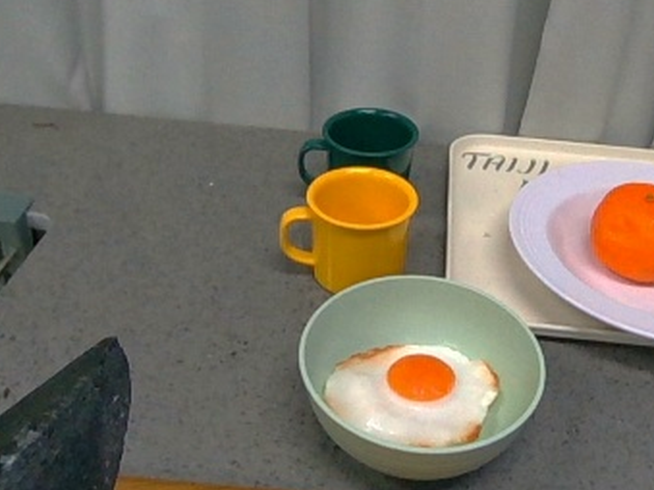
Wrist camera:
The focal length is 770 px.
* **the spot at pixel (599, 365) distance to camera (mm):** 498
* **nearer to lens (the spot at pixel (261, 228) / the spot at pixel (631, 259)):** spot at pixel (631, 259)
* **camera range to the spot at pixel (78, 406) (mm):** 85
* **true distance the spot at pixel (599, 365) to the spot at pixel (510, 4) (mm):** 325
* **camera depth of the spot at pixel (510, 4) (mm):** 651
* **the spot at pixel (629, 76) camera distance (mm):** 680
* **camera-to-spot at pixel (448, 286) distance (mm):** 472
